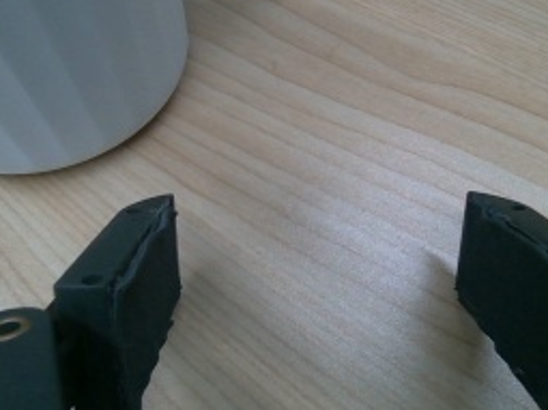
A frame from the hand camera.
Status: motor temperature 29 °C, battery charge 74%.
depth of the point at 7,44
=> Approximately 0.084 m.
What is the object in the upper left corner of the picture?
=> It is a pale grey, rounded object with a ribbed side, possibly a cup or pot, only partly in view.
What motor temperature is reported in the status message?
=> The reported motor temperature is 29 °C.
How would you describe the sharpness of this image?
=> Somewhat soft and grainy.
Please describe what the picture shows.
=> The picture shows two dark gripper fingers over a light wood-grain surface, with part of a pale grey, ribbed, rounded object at the upper left.
